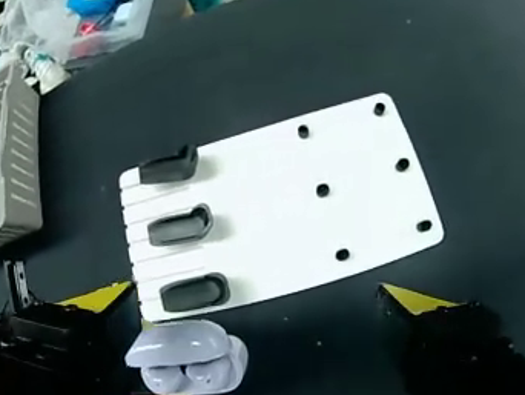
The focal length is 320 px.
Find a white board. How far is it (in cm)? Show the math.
Position in the image: (278, 240)
Edges: (249, 133), (299, 291)
Span in pixels = √((299 - 249)² + (291 - 133)²) = 166 px
Actual span ≈ 15.9 cm
Depth = focal length · actual span / span in pixels = 320 · 15.9 / 166 = 30.7 cm
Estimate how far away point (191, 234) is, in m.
0.27
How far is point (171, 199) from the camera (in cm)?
31.6
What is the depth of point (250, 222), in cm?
29.7
